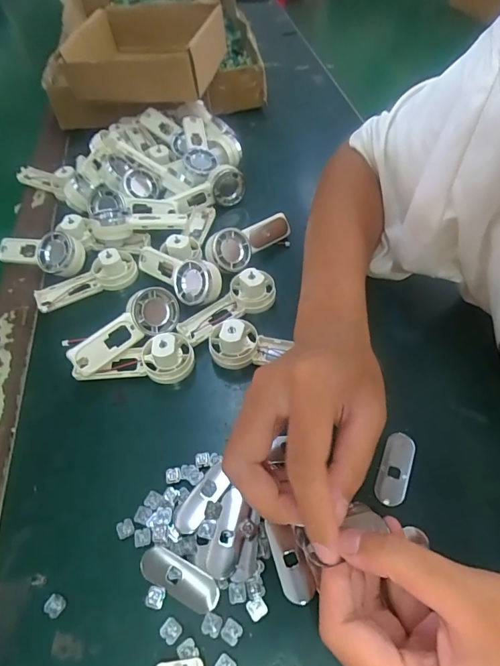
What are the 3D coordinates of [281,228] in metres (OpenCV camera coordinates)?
(0.031, -0.103, 0.409)

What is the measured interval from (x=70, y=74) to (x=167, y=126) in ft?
0.390

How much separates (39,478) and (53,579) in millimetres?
66

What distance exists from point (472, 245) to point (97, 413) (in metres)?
0.293

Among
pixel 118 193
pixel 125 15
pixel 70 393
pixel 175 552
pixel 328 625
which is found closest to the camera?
pixel 328 625

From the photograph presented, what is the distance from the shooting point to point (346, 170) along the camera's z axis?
371 millimetres

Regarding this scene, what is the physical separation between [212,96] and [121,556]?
0.512 m

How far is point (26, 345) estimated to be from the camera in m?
0.354

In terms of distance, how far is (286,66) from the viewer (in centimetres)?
67.1

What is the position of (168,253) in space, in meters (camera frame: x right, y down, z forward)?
(-0.077, -0.075, 0.393)

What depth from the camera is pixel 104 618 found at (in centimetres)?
23.3

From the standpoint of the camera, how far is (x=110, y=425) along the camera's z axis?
0.302m

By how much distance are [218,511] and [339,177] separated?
0.296 m

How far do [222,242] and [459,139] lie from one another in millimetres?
200

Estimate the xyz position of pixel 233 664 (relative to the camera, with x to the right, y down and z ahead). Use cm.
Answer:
(-0.9, 17.4, 21.6)

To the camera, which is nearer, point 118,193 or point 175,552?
point 175,552

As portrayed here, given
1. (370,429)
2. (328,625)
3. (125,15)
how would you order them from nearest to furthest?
(328,625) < (370,429) < (125,15)

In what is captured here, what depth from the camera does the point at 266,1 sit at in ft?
2.933

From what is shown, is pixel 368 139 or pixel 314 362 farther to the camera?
pixel 368 139

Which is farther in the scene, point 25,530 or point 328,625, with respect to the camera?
point 25,530

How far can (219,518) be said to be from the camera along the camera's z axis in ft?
0.842

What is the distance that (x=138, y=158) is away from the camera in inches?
17.14

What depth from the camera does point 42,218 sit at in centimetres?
48.1
